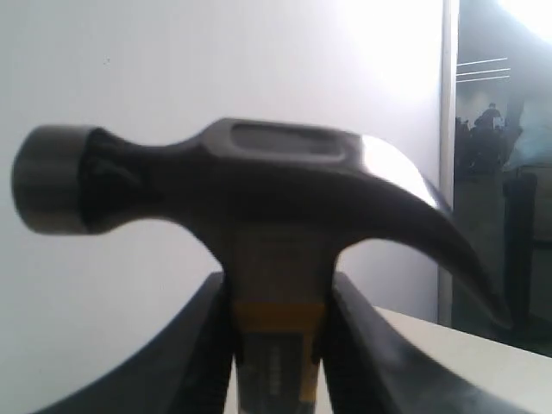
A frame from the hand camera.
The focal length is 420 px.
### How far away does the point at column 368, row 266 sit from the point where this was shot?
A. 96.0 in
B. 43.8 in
B

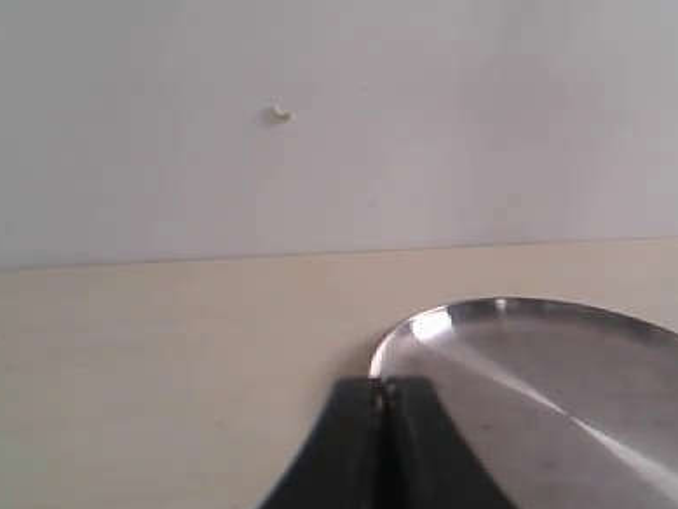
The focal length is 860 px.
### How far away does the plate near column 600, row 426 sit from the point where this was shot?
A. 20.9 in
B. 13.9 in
A

